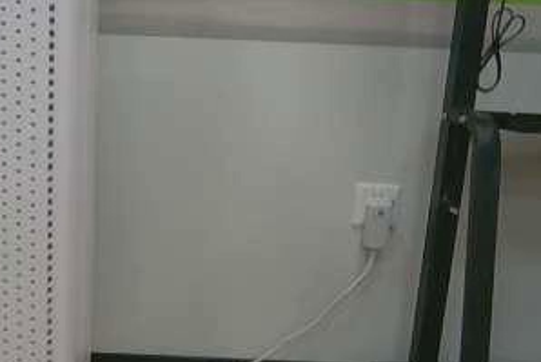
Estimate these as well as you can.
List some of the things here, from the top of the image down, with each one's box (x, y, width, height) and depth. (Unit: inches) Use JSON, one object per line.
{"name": "white power plug", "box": [352, 182, 49, 69], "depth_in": 54.3}
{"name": "white wall socket", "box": [352, 182, 49, 45], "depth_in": 54.5}

